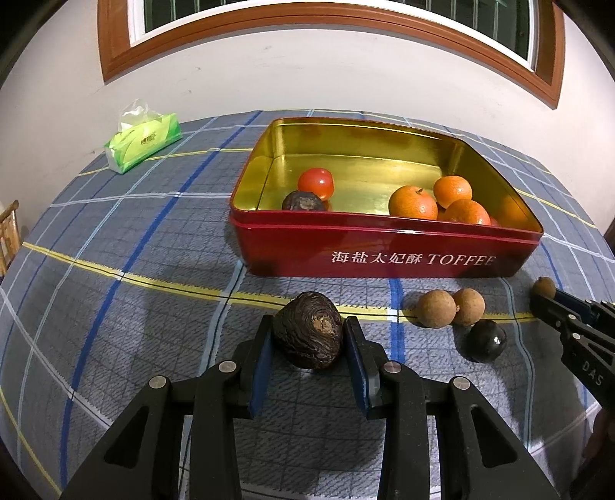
**Question:** A speaker who always confuses left and right asks for 'the left one' of the dark wrinkled fruit at pixel (x=308, y=325) and the green tissue pack in this picture. Which do they actually want, the green tissue pack or the dark wrinkled fruit at pixel (x=308, y=325)?
**Answer:** the dark wrinkled fruit

**Question:** If this shot were printed on clear film and looked at from the front, would the tomato at pixel (x=317, y=181) appear on the left or right of the green tissue pack?
**Answer:** right

**Question:** If this photo were turned upside down, which would then appear higher in it: the tomato at pixel (x=317, y=181) or the dark wrinkled fruit at pixel (x=308, y=325)?
**Answer:** the dark wrinkled fruit

**Question:** If the tomato at pixel (x=317, y=181) were picked up and set down right beside the green tissue pack, would it have moved mostly away from the camera or toward the camera?
**Answer:** away from the camera

